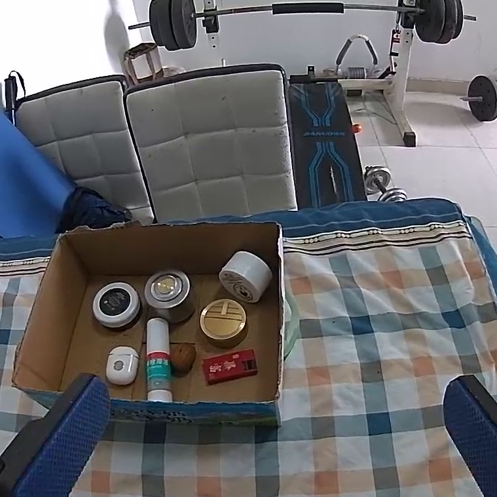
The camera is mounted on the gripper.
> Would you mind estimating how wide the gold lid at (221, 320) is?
about 6.1 centimeters
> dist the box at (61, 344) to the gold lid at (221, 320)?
about 23.5 centimeters
